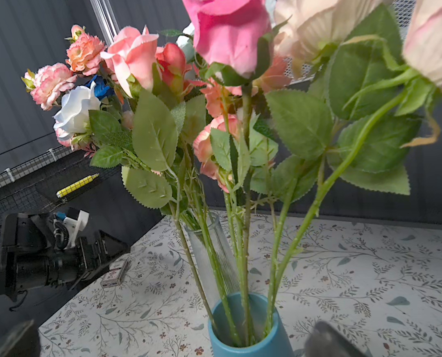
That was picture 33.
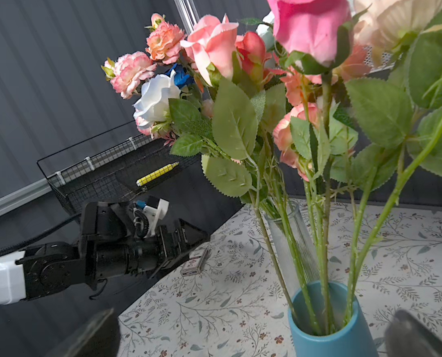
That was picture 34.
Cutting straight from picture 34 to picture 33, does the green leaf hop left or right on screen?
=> left
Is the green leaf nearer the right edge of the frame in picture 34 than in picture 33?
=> yes
